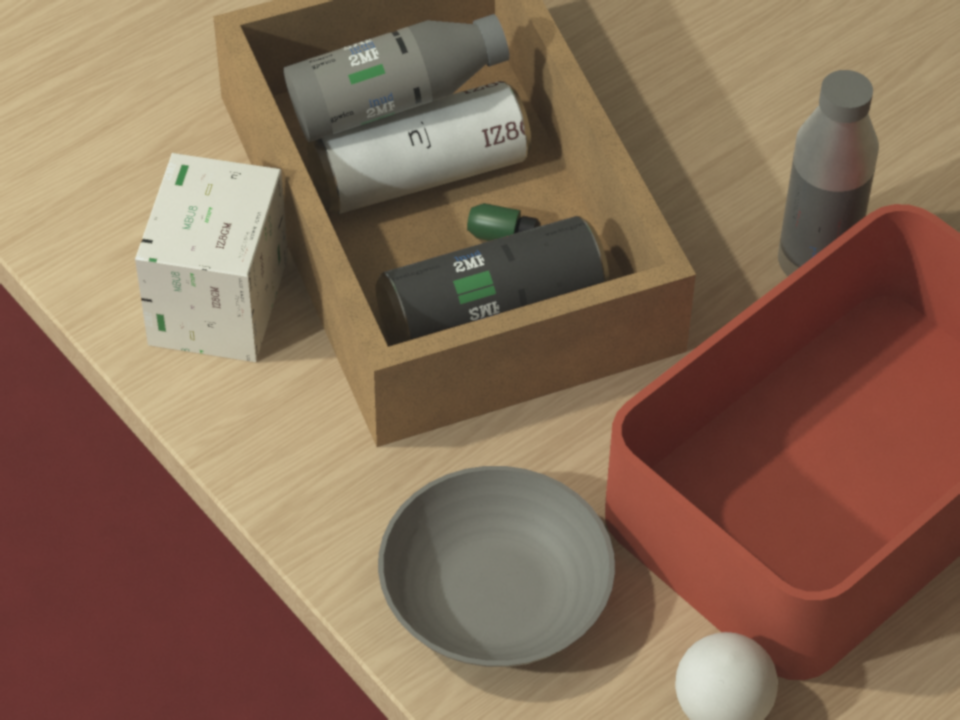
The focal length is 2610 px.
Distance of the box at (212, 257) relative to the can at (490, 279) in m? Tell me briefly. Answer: It's about 0.17 metres.
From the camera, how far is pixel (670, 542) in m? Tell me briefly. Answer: The camera is 1.45 metres from pixel (670, 542).
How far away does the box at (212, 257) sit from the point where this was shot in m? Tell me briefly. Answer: I'd say 1.52 metres.
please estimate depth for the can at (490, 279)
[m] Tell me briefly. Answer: Somewhere near 1.55 metres.
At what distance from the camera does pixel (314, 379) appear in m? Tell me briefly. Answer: Roughly 1.57 metres from the viewpoint.
